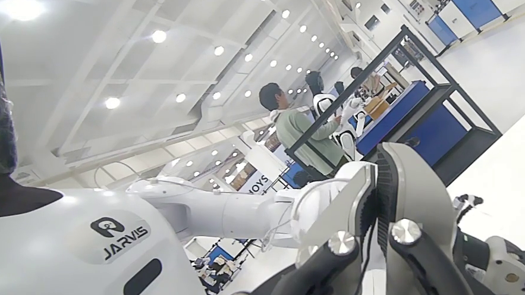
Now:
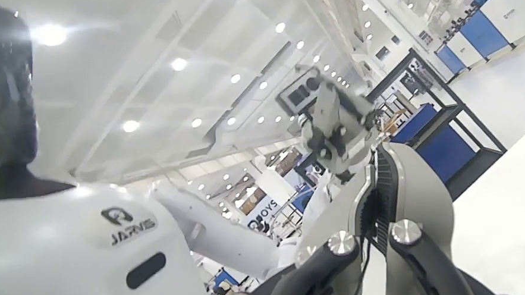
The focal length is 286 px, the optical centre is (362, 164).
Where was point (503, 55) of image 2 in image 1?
[496, 26]
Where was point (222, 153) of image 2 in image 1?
[209, 128]
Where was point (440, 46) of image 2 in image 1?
[431, 16]
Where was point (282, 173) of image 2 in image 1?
[271, 148]
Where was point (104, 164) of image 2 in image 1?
[88, 143]
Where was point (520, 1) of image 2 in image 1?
out of view
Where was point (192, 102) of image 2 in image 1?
[174, 77]
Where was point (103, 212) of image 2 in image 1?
[93, 224]
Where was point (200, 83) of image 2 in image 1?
[182, 56]
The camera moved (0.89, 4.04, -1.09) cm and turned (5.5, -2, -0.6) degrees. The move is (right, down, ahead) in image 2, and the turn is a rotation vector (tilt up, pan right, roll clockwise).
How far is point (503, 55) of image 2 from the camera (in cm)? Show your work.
In image 1: (496, 26)
Lens distortion: small
Without the rotation = (496, 26) rotated by (-5.5, 2, 0.6) degrees = (504, 58)
Parallax in y = 58 - 55 = 3 px, too small to triangulate
Estimated depth: about 486.5 cm
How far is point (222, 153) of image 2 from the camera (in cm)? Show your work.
In image 1: (209, 128)
Lens distortion: small
Without the rotation = (209, 128) rotated by (-5.5, 2, 0.6) degrees = (223, 155)
Parallax in y = 155 - 153 = 2 px, too small to triangulate
Estimated depth: about 635.2 cm
